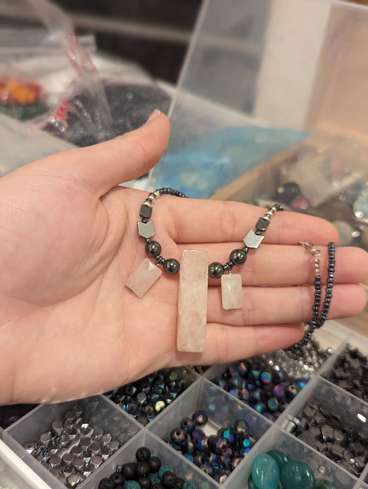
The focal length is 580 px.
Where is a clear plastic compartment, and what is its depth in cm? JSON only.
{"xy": [214, 410], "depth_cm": 24.6}
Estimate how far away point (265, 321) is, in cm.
24.2
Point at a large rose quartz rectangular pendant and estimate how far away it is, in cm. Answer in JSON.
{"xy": [192, 301], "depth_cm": 23.5}
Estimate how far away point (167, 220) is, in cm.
25.1
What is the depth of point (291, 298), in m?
0.239
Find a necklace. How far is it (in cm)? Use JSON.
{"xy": [193, 273], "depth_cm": 23.9}
